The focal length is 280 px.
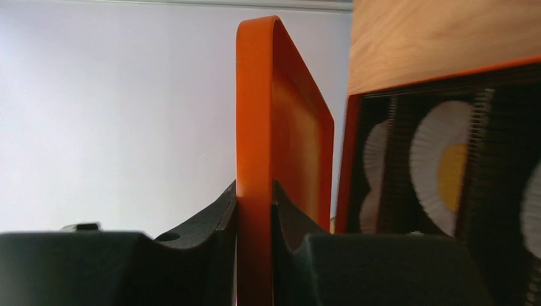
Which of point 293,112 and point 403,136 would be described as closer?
point 293,112

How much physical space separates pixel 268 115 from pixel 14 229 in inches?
34.43

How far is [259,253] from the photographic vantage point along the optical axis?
0.107 meters

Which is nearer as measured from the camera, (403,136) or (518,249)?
(518,249)

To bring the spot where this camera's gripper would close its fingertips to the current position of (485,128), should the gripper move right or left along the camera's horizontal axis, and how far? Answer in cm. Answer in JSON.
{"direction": "right", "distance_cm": 11.2}

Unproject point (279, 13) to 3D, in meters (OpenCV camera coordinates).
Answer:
(0.026, -0.310, 0.615)

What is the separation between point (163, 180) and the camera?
66.0cm

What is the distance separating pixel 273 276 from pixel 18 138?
81.6cm

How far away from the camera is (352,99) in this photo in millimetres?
335

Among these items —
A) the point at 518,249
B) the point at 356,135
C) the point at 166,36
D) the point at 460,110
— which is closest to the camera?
the point at 518,249

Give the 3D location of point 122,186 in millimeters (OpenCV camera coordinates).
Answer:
(-353, 85, 662)

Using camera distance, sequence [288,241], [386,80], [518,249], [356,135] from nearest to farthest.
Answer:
[288,241]
[518,249]
[356,135]
[386,80]

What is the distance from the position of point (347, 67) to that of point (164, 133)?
45.2cm

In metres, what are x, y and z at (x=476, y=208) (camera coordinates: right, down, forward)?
(0.106, 0.029, 0.138)

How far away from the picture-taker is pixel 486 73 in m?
0.121

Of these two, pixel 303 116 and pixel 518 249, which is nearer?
pixel 518 249

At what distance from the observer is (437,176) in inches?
8.48

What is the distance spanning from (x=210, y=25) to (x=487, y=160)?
2.023 feet

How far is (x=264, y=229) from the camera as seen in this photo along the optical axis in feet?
0.354

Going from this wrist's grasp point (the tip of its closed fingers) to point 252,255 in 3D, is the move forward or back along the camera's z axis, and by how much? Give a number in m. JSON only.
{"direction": "back", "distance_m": 0.042}

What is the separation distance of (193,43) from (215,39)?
51 mm

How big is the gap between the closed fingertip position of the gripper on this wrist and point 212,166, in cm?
52.1

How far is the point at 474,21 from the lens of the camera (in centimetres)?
20.5

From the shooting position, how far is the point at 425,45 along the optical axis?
10.75 inches

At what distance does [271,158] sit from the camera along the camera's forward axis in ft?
0.366

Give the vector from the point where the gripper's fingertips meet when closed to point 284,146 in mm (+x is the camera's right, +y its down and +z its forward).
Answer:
(16, -23, 24)

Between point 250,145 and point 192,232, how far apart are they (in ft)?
0.147
